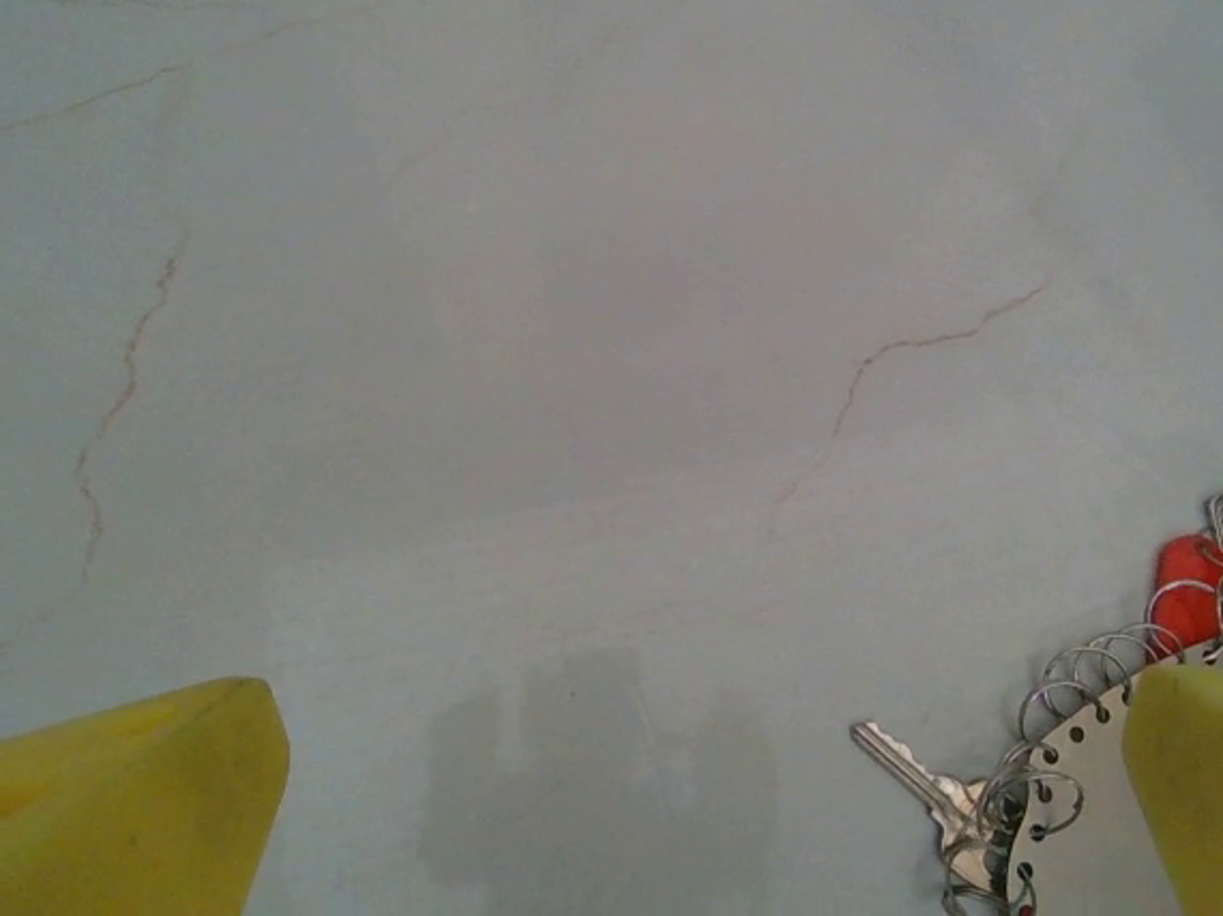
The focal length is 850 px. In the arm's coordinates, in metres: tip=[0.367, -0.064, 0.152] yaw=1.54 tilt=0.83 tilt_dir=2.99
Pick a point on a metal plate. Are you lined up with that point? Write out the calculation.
Metal plate: pixel (1095, 867)
Spot straight below the gripper: (634, 725)
Error right in the image ≈ 0.121 m
Error up in the image ≈ -0.036 m
Image right, in the arm's axes = (cos(yaw), sin(yaw)) = (cos(1.54), sin(1.54)) = (0.031, 1.000)
Image up, in the arm's axes = (-sin(yaw), cos(yaw)) = (-1.000, 0.031)
Move = error right * image right + error up * image up = 0.121 * (0.031, 1.000) + (-0.036) * (-1.000, 0.031) = (0.040, 0.120) m
Target = tip + move = (0.367, -0.064) + (0.040, 0.120) = (0.407, 0.056) m
Length of the move = sqrt(0.040^2 + 0.120^2) = 0.126 m
Lined up (within 0.02 m)? 0.126 >= 0.02, so no
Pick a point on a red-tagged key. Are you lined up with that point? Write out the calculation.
Red-tagged key: pixel (1194, 560)
Spot straight below the gripper: (634, 725)
Error right in the image ≈ 0.165 m
Error up in the image ≈ 0.044 m
Image right, in the arm's axes = (cos(yaw), sin(yaw)) = (cos(1.54), sin(1.54)) = (0.031, 1.000)
Image up, in the arm's axes = (-sin(yaw), cos(yaw)) = (-1.000, 0.031)
Move = error right * image right + error up * image up = 0.165 * (0.031, 1.000) + 0.044 * (-1.000, 0.031) = (-0.039, 0.166) m
Target = tip + move = (0.367, -0.064) + (-0.039, 0.166) = (0.328, 0.102) m
Length of the move = sqrt((-0.039)^2 + 0.166^2) = 0.171 m
Lined up (within 0.02 m)? 0.171 >= 0.02, so no
